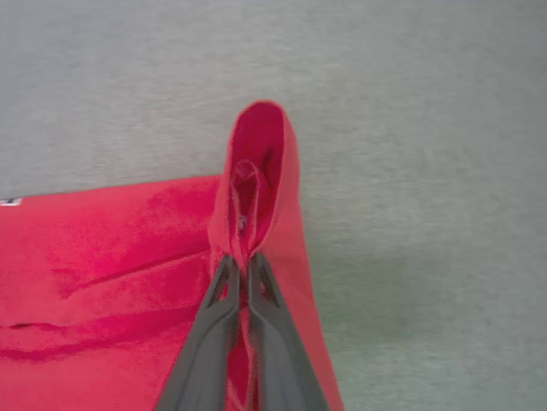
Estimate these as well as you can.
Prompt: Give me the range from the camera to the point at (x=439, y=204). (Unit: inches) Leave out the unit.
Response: 6.8

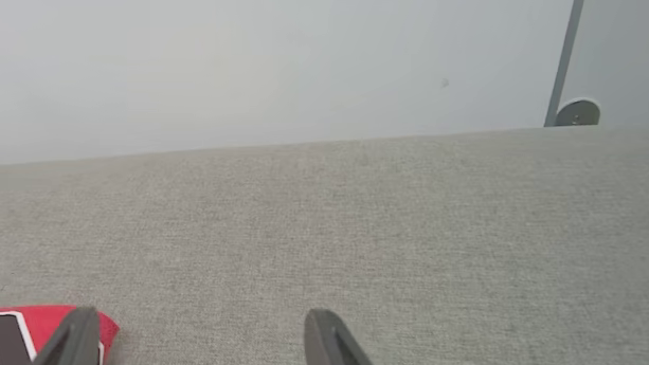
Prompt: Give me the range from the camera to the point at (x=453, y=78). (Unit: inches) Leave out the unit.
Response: 22.9

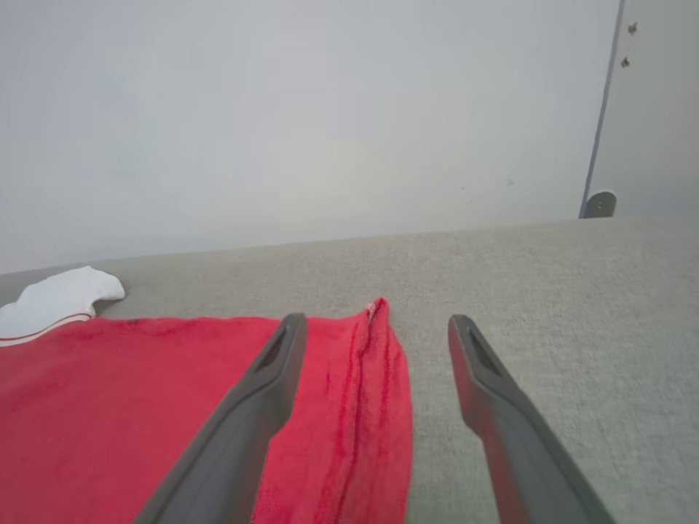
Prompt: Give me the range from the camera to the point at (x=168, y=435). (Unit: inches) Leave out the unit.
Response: 8.4

